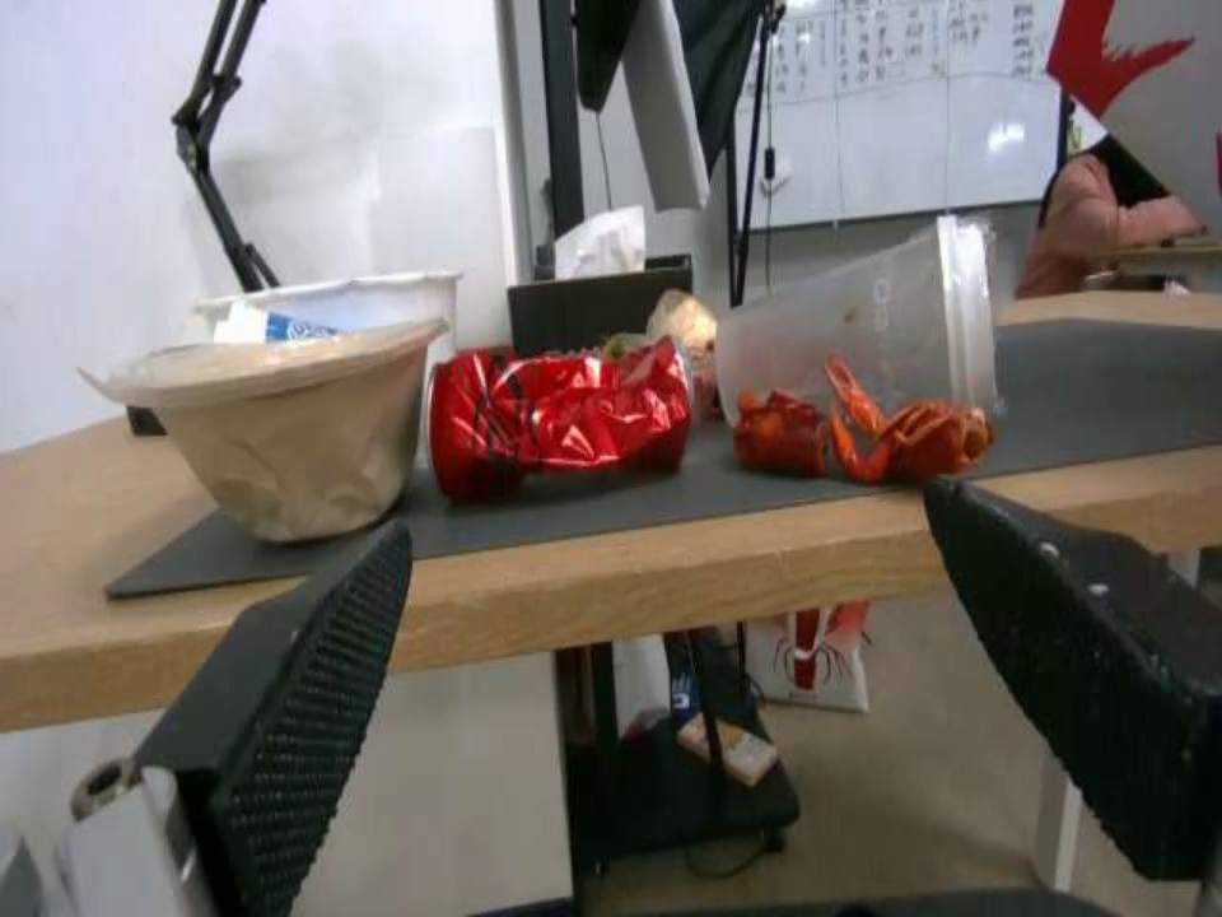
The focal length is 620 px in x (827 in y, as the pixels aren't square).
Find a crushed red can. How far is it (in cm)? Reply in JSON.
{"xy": [511, 418], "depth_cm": 31.8}
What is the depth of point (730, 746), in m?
1.255
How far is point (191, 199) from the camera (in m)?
0.812
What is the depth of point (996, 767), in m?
1.313
